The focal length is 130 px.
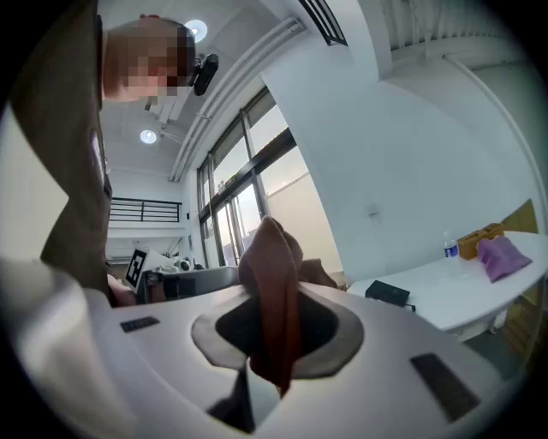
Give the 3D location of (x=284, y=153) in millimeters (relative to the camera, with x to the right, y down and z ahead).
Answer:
(100, -939, 1778)

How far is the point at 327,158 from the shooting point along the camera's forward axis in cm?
106.6

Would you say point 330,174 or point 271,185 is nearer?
point 330,174

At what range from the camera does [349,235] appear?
3.104 feet

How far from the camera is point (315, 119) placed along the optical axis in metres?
1.127

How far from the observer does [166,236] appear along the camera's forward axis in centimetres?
324.4

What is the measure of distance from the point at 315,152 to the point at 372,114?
0.641 metres

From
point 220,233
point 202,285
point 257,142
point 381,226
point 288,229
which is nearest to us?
point 202,285

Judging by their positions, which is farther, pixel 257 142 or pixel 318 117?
pixel 257 142

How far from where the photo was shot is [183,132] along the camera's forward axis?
2.959 meters

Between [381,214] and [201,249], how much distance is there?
3747mm

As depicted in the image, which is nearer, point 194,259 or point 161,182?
point 194,259

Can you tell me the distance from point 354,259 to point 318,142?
42.97 inches

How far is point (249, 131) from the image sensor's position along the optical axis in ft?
7.691

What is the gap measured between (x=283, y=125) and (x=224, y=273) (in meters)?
2.312

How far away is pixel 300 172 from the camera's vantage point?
161.4 cm

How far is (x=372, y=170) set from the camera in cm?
84.2

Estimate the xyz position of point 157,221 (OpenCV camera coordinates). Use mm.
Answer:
(-3704, 112, 3113)

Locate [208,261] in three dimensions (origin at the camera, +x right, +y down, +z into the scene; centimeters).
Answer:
(-181.1, 112.5, 304.8)

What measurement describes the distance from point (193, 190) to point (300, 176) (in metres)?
3.457

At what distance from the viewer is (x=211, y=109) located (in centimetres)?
234.5

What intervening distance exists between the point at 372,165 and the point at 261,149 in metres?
1.578

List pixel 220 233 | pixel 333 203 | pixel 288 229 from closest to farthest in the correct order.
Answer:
1. pixel 333 203
2. pixel 288 229
3. pixel 220 233
